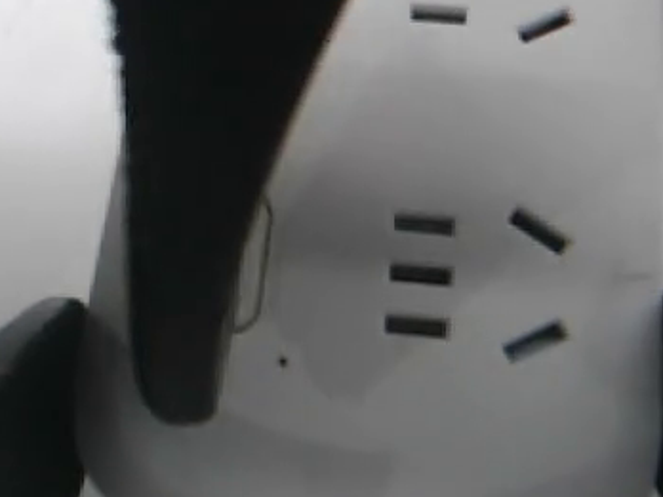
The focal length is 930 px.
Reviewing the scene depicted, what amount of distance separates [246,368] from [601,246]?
0.138 ft

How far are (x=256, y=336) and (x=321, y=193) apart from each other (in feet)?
0.058

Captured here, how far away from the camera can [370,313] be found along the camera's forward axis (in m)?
0.105

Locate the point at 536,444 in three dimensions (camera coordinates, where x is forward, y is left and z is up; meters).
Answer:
(0.102, -0.022, -0.021)

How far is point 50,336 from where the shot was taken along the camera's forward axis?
4.31 inches

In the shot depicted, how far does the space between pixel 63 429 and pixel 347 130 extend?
0.159 feet

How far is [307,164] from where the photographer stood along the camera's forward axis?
0.358 feet

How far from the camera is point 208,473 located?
103 millimetres

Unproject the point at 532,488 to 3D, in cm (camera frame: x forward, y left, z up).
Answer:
(10.1, -2.1, -2.5)

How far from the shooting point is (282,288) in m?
0.106

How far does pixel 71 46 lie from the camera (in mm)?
153

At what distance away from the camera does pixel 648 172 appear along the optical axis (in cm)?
10.8

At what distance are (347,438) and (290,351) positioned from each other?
0.44 inches

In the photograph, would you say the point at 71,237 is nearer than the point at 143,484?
No

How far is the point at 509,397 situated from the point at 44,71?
0.094 meters

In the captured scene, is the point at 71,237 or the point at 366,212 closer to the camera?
the point at 366,212

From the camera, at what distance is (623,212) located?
10.7 centimetres

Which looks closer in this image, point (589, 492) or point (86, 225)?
point (589, 492)

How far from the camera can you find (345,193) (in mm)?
108

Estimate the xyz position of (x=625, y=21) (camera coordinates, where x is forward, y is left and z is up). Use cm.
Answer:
(11.2, -3.6, 2.8)
